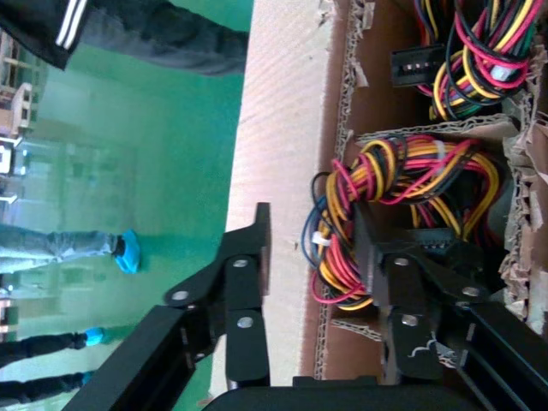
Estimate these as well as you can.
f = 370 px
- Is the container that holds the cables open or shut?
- The container is open at the top.
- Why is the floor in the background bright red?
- The floor in the background is green, not red.
- Say which is nearer to the lens: the spot at (508, 276) or the spot at (402, 198). Reply in plain English.
- The spot at (508, 276), by the look of it.
- The spot at (331, 57) and the spot at (402, 198): distance? Reply in plain English.
- approx 8.5 cm
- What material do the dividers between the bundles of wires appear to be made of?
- The dividers appear to be made of corrugated cardboard.
- What's the camera's distance to the spot at (331, 57)? Reply in plain English.
- Approximately 19.6 cm.
